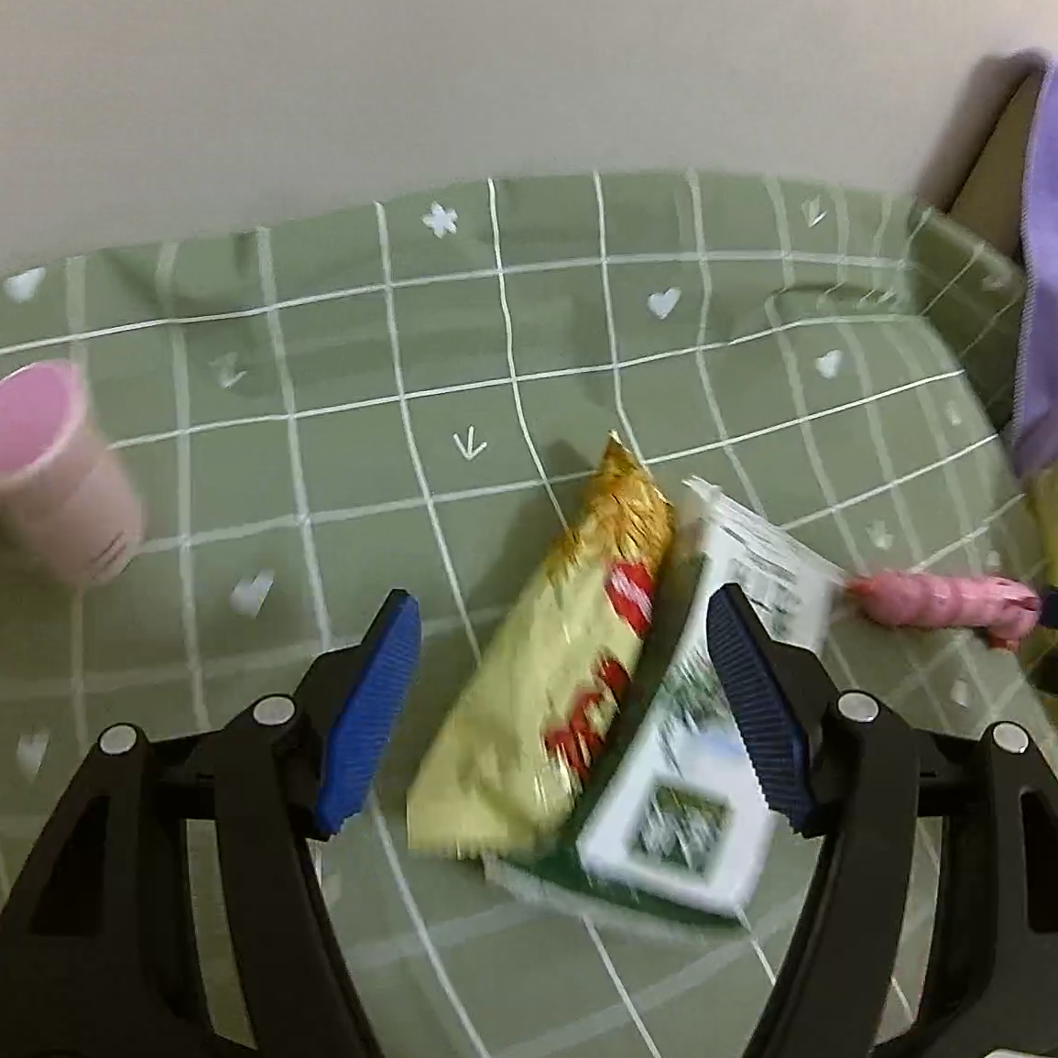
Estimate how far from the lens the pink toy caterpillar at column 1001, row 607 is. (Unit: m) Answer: That's 0.230 m.
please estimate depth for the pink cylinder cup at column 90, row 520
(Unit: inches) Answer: The camera is 5.2 in from the pink cylinder cup at column 90, row 520.
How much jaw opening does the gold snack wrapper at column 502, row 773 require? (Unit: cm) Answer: Close to 4.1 cm.
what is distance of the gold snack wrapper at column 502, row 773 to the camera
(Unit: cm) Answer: 12.8 cm, roughly.
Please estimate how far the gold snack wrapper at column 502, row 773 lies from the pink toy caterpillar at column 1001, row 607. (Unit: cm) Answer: The distance is about 27.5 cm.
